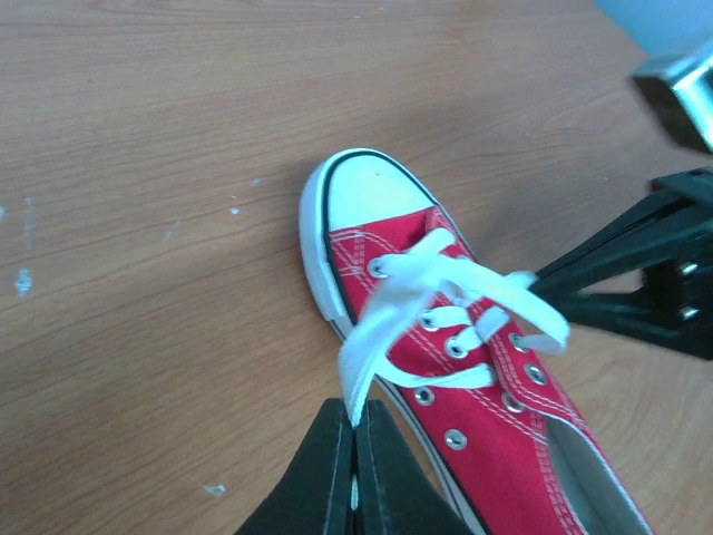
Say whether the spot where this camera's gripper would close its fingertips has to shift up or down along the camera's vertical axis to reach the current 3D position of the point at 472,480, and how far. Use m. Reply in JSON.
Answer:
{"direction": "down", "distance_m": 0.048}

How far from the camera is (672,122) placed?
0.19m

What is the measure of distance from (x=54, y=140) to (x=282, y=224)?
126mm

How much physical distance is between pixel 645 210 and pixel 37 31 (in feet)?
1.14

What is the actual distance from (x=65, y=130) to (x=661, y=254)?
0.29 m

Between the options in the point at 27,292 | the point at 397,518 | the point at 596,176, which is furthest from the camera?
the point at 596,176

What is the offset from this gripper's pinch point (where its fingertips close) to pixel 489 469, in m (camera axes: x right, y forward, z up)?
(0.052, 0.071, -0.042)

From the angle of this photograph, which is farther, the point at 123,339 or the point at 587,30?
the point at 587,30

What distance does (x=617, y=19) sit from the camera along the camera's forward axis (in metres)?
0.62

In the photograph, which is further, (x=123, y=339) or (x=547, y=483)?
(x=123, y=339)

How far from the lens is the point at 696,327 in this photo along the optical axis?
0.598 feet

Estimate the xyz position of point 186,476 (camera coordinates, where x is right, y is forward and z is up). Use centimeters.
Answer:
(-6.6, 17.2, -8.2)

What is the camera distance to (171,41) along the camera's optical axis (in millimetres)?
287

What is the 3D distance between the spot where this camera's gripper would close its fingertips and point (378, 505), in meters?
0.04

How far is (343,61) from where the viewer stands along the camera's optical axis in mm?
336

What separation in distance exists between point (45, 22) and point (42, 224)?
5.79 inches

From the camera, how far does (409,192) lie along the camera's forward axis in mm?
227

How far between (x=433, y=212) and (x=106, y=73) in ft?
0.69

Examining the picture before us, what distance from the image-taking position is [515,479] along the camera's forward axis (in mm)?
162

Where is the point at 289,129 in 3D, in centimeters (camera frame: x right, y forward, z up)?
(-4.1, 28.2, 9.1)

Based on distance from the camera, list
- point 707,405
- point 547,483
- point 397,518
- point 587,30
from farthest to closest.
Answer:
point 587,30
point 707,405
point 547,483
point 397,518

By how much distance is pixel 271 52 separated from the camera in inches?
12.36

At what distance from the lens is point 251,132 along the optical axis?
0.27 metres

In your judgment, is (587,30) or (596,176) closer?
(596,176)

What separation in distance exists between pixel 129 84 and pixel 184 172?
0.238 feet

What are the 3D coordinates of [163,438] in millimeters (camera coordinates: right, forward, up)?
(-77, 176, -69)

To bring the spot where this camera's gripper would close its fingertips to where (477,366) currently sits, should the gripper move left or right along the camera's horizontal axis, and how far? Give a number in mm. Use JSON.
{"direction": "right", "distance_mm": 51}
